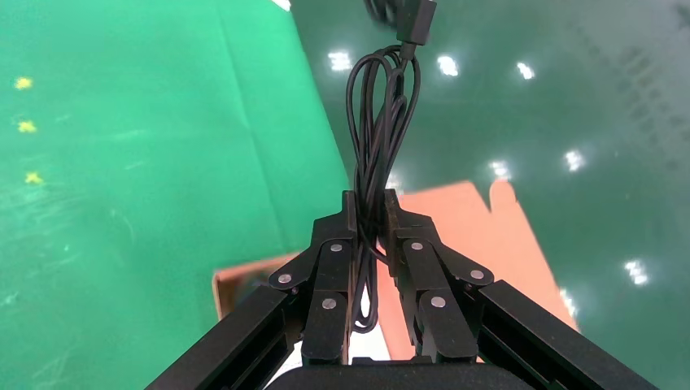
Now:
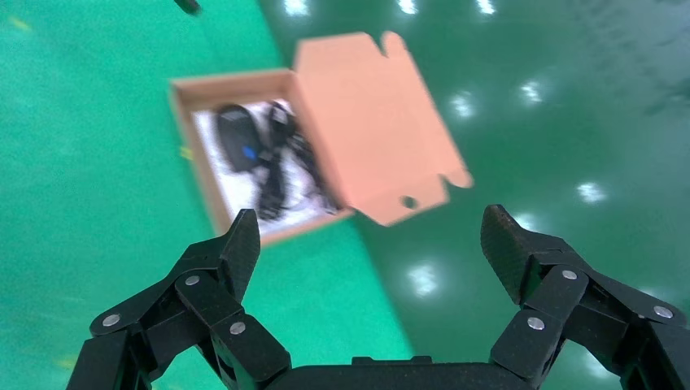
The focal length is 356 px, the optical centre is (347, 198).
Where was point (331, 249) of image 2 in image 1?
out of view
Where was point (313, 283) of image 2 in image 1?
out of view
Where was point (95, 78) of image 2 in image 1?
[202, 278]
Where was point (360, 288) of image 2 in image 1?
out of view
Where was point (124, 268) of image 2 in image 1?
out of view
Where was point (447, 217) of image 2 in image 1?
out of view
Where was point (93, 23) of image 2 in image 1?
[205, 202]
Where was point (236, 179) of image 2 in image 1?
out of view
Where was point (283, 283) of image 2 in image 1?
out of view
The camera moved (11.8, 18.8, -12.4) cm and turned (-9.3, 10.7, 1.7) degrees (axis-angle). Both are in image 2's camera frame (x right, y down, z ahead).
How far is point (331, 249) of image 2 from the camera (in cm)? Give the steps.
In image 1: out of view, so can't triangulate
Depth by eye ≈ 56.6 cm
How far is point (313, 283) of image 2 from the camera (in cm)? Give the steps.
In image 1: out of view, so can't triangulate
Depth by eye ≈ 53.2 cm
